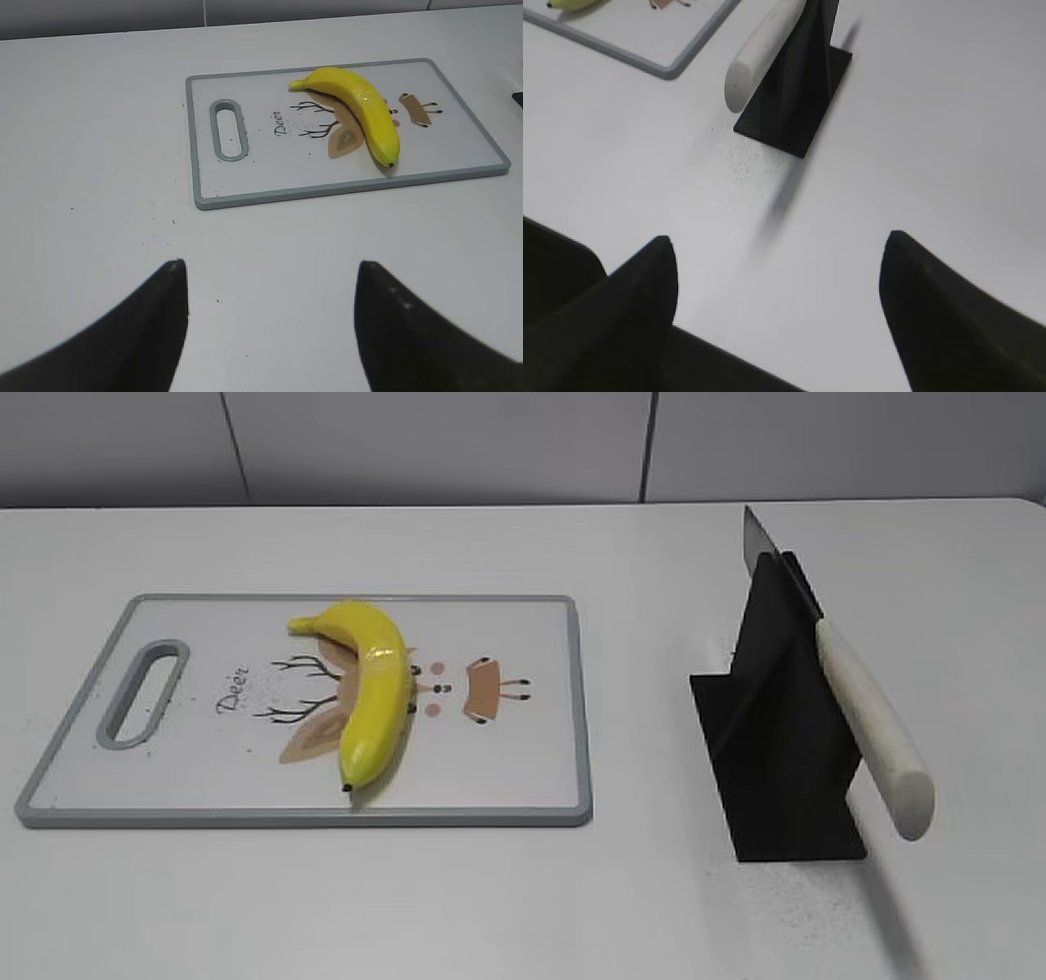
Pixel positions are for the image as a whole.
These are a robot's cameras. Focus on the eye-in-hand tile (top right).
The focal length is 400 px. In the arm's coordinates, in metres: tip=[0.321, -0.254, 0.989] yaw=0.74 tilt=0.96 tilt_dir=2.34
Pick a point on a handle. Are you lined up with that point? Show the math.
Handle: at (760, 57)
Where the gripper would land, going straight down: (790, 358)
Gap right in the picture ≈ -0.011 m
Gap up in the picture ≈ 0.158 m
Picture right, in the arm's axes = (cos(yaw), sin(yaw)) = (cos(0.74), sin(0.74)) = (0.738, 0.674)
Picture up, in the arm's axes = (-sin(yaw), cos(yaw)) = (-0.674, 0.738)
Move = gap right × picture right + gap up × picture up = -0.011 × (0.738, 0.674) + 0.158 × (-0.674, 0.738) = (-0.115, 0.109) m
Goal = tip + move = (0.321, -0.254) + (-0.115, 0.109) = (0.206, -0.145) m
Length of the move = √((-0.115)² + 0.109²) = 0.158 m
Lined up (within 0.02 m)? 0.158 ≥ 0.02, so no
